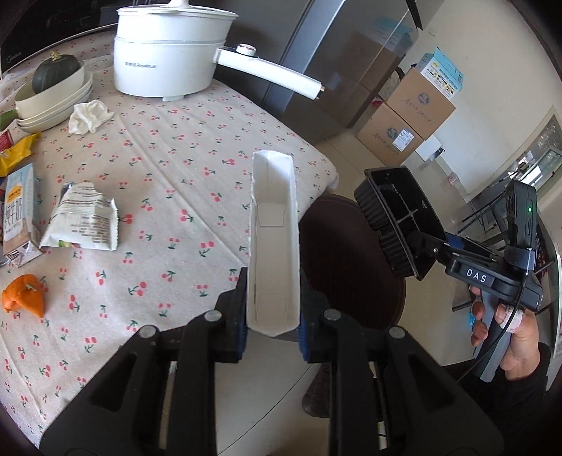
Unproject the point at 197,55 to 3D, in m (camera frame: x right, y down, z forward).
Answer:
(-0.123, -0.274, 0.264)

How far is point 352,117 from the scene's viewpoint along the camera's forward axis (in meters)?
0.992

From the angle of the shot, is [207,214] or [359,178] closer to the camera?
[207,214]

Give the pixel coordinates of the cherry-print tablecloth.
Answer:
[183,175]

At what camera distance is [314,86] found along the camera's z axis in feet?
1.088

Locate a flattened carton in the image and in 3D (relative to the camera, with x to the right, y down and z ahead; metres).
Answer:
(272, 238), at (0.000, 0.008, 0.103)

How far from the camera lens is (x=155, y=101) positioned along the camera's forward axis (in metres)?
0.305

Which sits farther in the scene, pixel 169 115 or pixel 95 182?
pixel 169 115

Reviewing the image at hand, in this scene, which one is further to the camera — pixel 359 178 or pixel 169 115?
pixel 359 178

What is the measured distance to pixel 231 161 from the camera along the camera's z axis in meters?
0.281

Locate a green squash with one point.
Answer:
[54, 73]

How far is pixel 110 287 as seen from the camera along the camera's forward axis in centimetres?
14.6

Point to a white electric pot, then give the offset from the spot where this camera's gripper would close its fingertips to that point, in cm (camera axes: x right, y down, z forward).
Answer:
(168, 49), offset (-15.8, -29.8, 9.3)

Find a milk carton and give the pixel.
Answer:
[17,218]

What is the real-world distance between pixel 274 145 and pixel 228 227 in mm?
180

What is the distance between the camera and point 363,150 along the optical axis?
113.5 centimetres

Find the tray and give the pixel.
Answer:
[400,218]

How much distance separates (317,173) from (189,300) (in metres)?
0.259

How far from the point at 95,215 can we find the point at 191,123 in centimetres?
21.1

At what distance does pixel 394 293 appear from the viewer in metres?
0.328

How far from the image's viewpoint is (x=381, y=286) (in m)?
0.369

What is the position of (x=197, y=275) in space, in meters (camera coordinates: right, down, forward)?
(-0.067, 0.049, 0.183)

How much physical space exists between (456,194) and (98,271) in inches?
112.80
